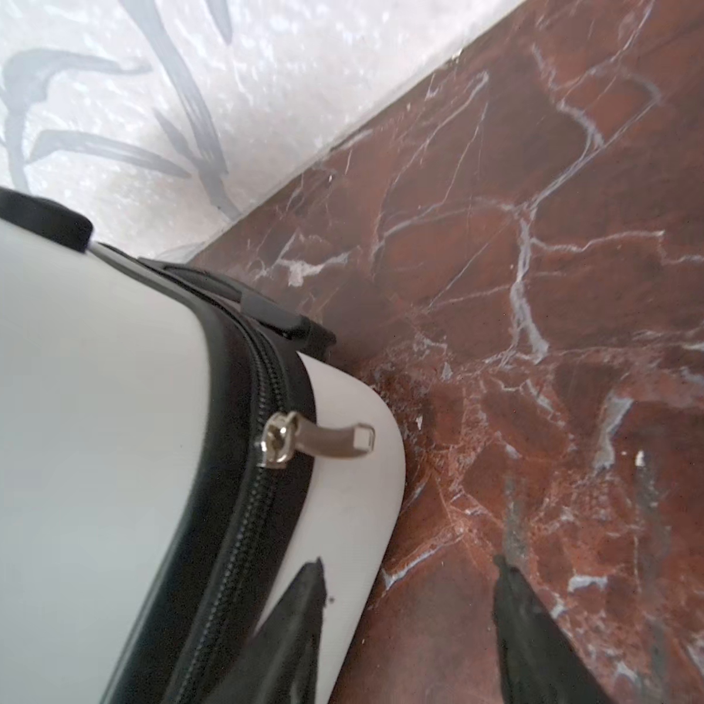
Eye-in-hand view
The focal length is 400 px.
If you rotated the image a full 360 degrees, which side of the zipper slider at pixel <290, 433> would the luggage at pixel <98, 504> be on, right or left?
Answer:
Left.
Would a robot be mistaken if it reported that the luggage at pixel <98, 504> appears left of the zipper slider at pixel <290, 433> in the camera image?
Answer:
No.
